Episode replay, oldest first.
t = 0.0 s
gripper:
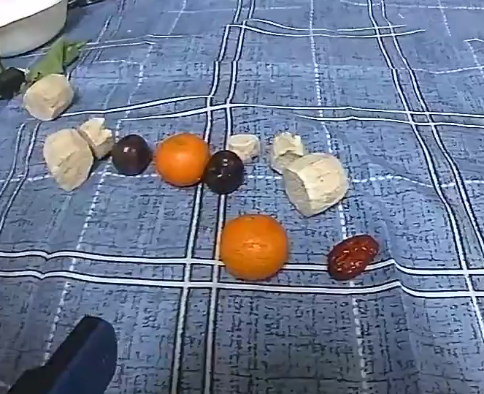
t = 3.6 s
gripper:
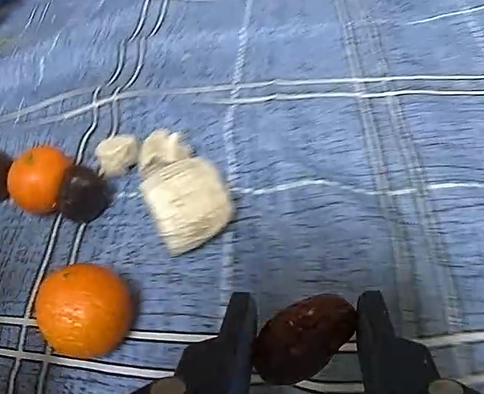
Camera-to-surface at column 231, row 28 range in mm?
It's about 307 millimetres away.
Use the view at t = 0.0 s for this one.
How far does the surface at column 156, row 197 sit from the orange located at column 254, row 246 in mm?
Approximately 95 millimetres.
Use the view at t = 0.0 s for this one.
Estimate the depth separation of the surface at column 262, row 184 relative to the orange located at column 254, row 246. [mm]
By about 67 millimetres.
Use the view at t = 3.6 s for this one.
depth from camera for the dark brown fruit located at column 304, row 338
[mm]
The dark brown fruit located at column 304, row 338 sits about 115 millimetres away.
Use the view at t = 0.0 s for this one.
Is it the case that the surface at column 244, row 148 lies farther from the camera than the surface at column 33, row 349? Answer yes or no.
Yes.
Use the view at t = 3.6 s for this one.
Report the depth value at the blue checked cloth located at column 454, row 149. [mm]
Maybe 192 millimetres.
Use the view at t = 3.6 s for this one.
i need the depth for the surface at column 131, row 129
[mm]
About 243 millimetres from the camera.
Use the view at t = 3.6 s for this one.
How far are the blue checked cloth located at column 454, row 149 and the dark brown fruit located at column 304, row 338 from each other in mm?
Looks like 127 millimetres.
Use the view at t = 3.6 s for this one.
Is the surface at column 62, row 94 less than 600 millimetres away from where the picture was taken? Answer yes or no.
Yes.
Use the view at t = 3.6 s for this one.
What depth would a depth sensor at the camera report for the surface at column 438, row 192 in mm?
I'd say 176 millimetres.
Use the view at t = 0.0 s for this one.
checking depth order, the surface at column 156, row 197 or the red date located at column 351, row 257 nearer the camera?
The red date located at column 351, row 257.
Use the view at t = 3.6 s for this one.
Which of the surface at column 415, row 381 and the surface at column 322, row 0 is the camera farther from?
The surface at column 322, row 0 is more distant.
